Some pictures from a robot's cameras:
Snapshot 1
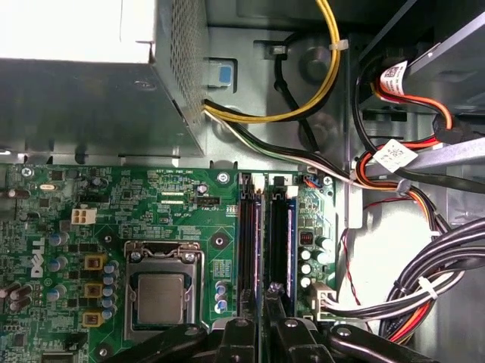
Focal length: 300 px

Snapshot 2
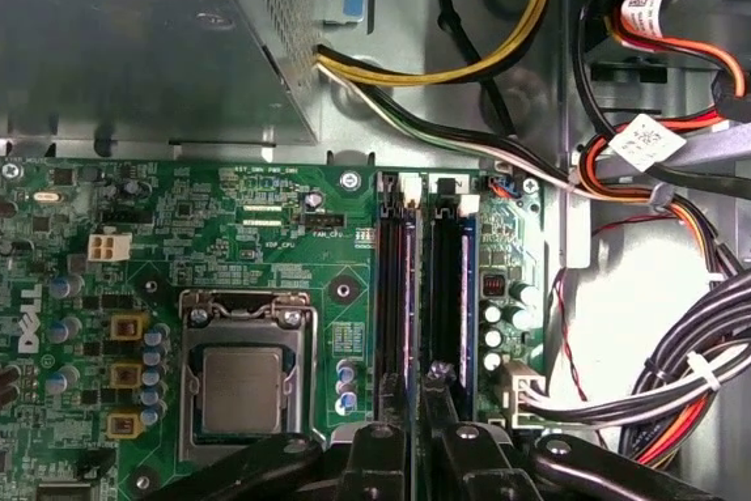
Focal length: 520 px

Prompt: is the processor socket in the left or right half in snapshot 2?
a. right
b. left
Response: b. left

